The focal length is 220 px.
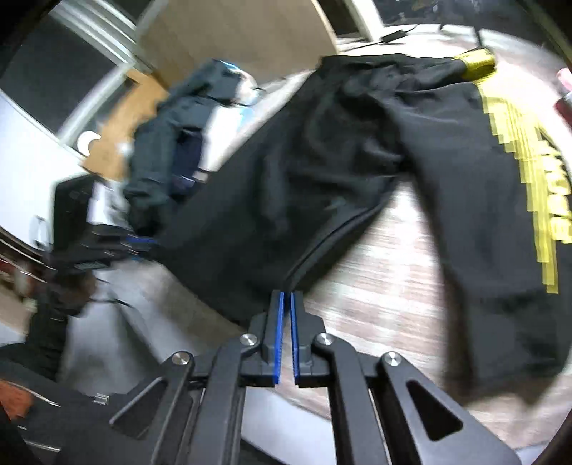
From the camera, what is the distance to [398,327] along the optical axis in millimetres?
142

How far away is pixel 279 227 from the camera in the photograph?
0.229 m

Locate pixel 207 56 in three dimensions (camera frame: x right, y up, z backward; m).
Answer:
(-0.201, 0.455, -0.389)

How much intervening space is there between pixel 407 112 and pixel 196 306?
352 mm

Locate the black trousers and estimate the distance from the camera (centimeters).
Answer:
[322, 179], 22.6 centimeters

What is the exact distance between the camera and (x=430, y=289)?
140 mm

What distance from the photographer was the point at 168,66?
1.383 ft

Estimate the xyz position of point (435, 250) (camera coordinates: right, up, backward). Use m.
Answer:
(0.122, -0.011, -0.149)

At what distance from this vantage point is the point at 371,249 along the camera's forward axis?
0.180 m

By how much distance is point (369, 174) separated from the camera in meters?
0.201

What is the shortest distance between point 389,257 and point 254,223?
149 mm

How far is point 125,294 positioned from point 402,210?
545 millimetres

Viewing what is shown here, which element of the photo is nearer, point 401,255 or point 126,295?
point 401,255

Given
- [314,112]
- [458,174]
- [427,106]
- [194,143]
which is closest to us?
[458,174]

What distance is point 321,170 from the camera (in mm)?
231

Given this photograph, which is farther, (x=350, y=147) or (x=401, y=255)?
(x=350, y=147)

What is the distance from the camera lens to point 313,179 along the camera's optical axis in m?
0.233

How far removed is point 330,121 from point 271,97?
0.231m
